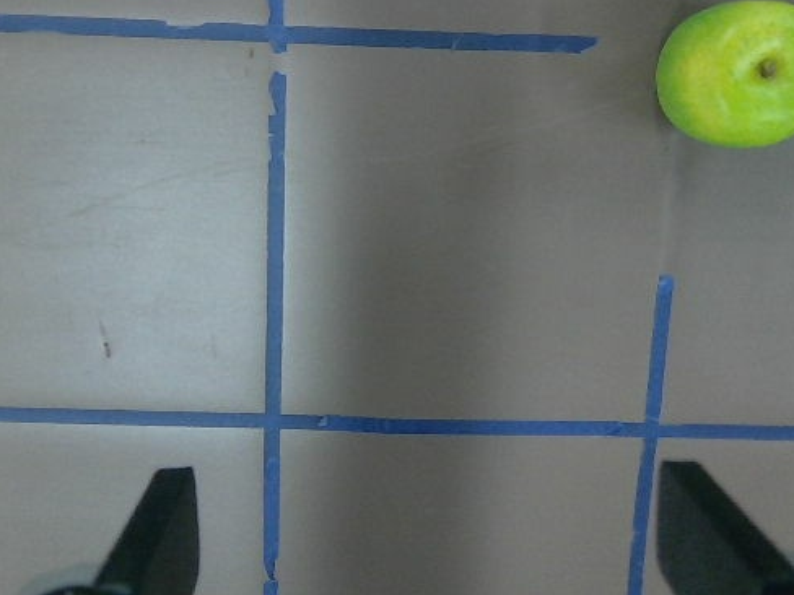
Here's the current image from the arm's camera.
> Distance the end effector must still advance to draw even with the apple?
9.2 inches
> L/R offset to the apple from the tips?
Right: 7.2 inches
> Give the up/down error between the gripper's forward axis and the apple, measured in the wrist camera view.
Up: 4.0 inches
